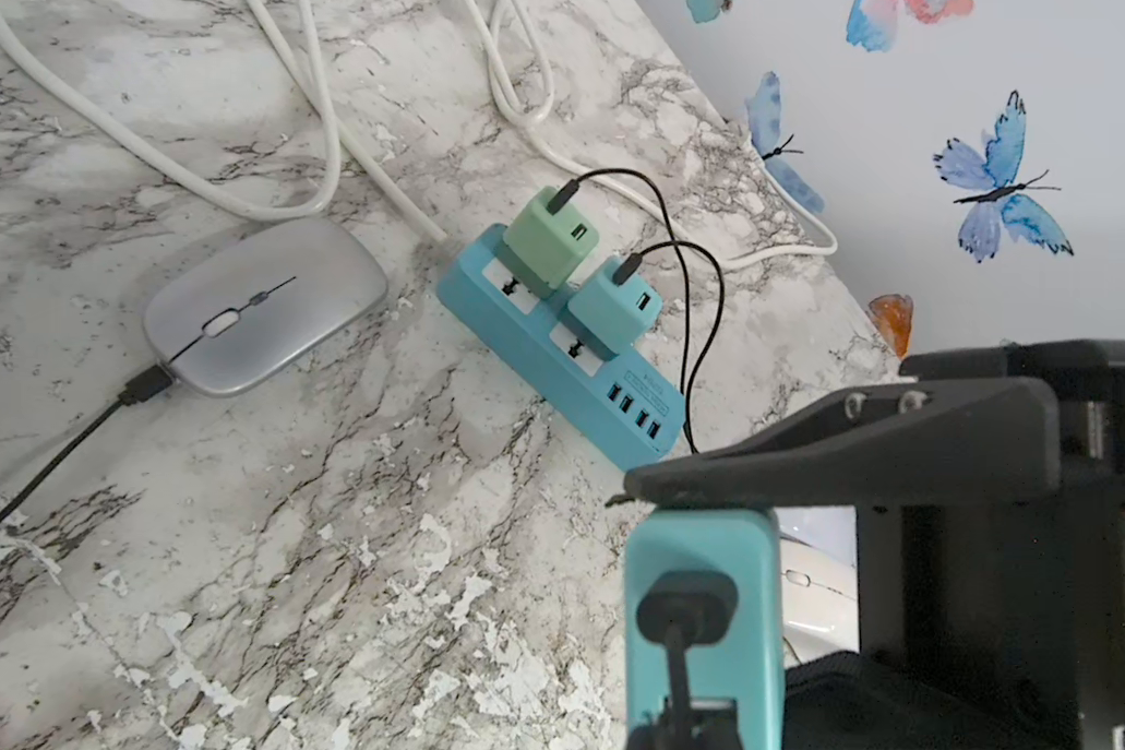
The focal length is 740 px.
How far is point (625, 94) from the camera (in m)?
0.627
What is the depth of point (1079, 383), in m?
0.144
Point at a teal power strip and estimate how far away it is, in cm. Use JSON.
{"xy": [614, 399], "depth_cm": 42.5}
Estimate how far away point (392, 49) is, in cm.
48.3
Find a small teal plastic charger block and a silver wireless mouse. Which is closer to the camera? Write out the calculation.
Small teal plastic charger block: pixel (614, 312), depth ≈ 40.3 cm
Silver wireless mouse: pixel (251, 308), depth ≈ 32.9 cm
Compare the depths: 32.9 < 40.3
Answer: silver wireless mouse
